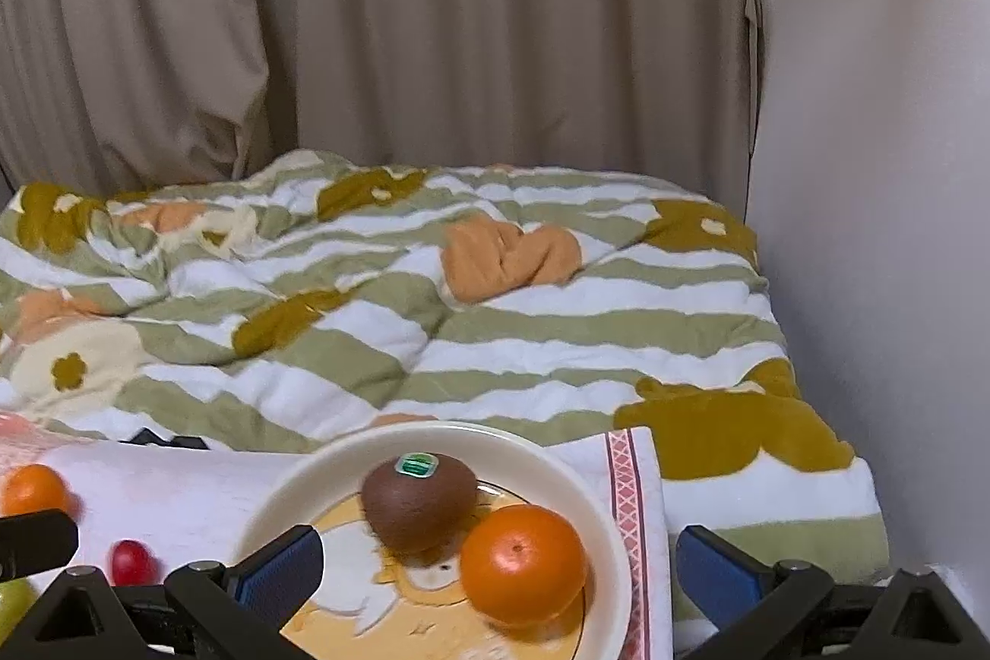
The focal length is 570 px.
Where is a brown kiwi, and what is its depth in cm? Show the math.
Pixel: (419, 504)
Endpoints: (365, 519), (476, 482)
Size in pixels = √((476 - 365)² + (519 - 482)²) = 117 px
Actual size ≈ 6.1 cm
Distance from the camera = focal length · actual size / size in pixels = 570 · 6.1 / 117 = 29.7 cm
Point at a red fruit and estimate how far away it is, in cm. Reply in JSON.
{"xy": [132, 561], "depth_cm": 27.0}
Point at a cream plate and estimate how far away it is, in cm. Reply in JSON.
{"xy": [609, 531], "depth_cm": 26.7}
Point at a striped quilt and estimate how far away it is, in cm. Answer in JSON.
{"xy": [374, 311], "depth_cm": 71.9}
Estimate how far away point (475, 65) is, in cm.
113.1
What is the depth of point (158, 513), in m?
0.32
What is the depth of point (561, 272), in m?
0.83
